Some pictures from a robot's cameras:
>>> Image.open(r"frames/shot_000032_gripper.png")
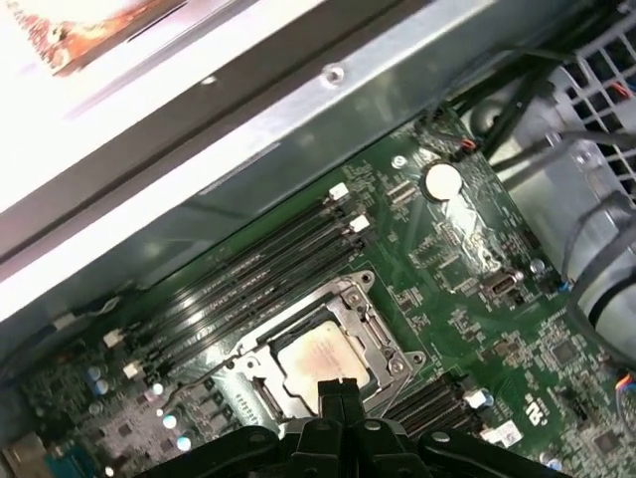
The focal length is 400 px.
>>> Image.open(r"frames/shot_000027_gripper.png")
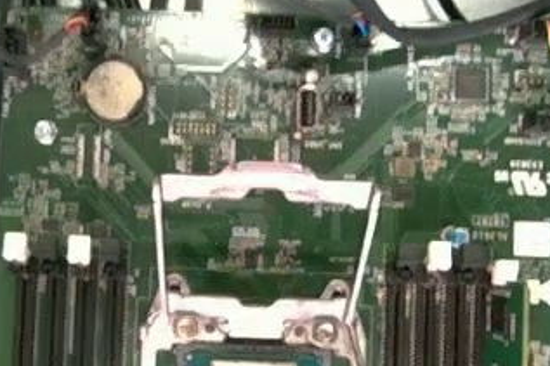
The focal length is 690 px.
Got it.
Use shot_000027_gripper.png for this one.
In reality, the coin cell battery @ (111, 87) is 2 centimetres wide.
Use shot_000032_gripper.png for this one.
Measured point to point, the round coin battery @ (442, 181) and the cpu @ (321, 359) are 12 centimetres apart.
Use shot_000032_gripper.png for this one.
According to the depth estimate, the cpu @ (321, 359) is 22 centimetres from the camera.
